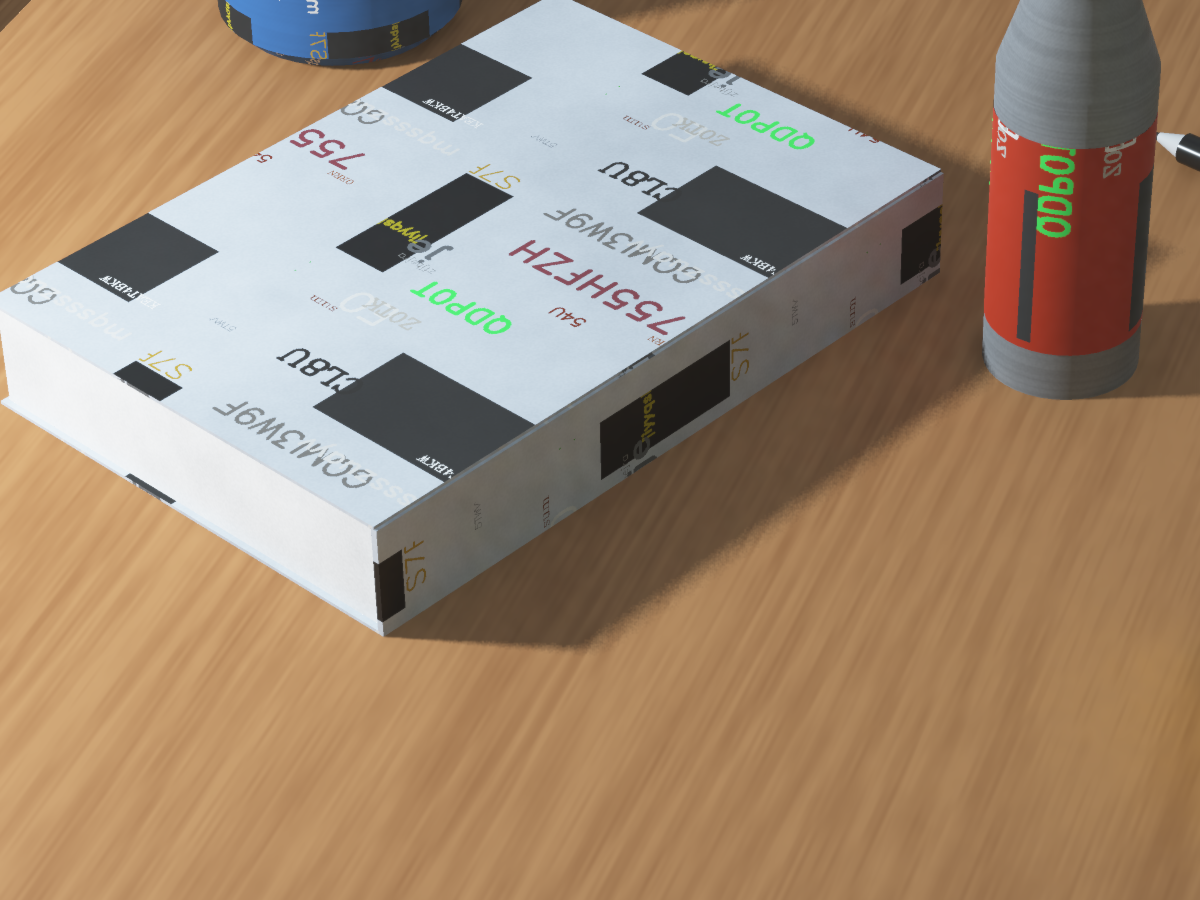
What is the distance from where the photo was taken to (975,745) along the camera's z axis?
943 millimetres

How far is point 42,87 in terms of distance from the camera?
1.206 m

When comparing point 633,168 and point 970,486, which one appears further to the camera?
point 633,168

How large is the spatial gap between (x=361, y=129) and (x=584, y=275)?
0.102 meters

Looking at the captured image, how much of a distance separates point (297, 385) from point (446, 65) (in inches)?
6.58

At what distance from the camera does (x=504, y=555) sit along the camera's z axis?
1.007 meters

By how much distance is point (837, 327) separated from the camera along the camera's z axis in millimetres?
1083

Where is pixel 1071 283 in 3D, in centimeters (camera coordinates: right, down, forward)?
(12.8, -4.5, 103.6)

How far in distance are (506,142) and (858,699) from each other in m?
0.231

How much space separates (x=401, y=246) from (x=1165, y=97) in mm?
266

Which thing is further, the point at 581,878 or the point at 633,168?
the point at 633,168

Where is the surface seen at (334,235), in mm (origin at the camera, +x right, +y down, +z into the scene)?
(-74, -60, 1070)

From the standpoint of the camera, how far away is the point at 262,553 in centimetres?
101.0

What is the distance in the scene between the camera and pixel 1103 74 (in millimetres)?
1001

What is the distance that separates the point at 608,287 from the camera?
1.046m

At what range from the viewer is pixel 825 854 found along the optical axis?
0.913 metres

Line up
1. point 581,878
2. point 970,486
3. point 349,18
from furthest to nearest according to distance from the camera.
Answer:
point 349,18, point 970,486, point 581,878

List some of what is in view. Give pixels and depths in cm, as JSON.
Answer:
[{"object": "book", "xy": [466, 303], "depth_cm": 104.1}]
